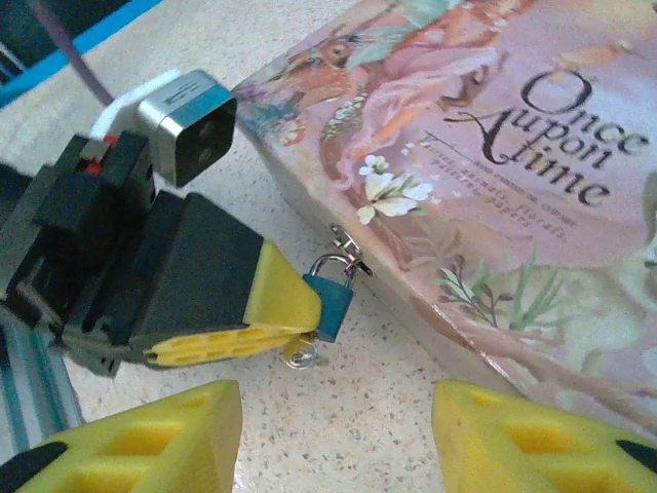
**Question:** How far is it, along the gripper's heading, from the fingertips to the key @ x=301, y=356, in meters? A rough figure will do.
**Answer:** 0.07 m

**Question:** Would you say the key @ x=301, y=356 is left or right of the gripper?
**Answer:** Left

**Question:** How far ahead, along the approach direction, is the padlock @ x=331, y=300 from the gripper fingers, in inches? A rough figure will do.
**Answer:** 3 in

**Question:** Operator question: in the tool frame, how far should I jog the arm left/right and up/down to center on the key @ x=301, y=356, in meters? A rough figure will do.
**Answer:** Left by 0.01 m / down by 0.05 m

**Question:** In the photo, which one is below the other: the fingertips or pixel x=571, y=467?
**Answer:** Pixel x=571, y=467

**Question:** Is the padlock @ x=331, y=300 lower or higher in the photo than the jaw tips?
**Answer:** Higher

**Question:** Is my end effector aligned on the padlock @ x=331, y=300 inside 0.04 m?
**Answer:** Yes

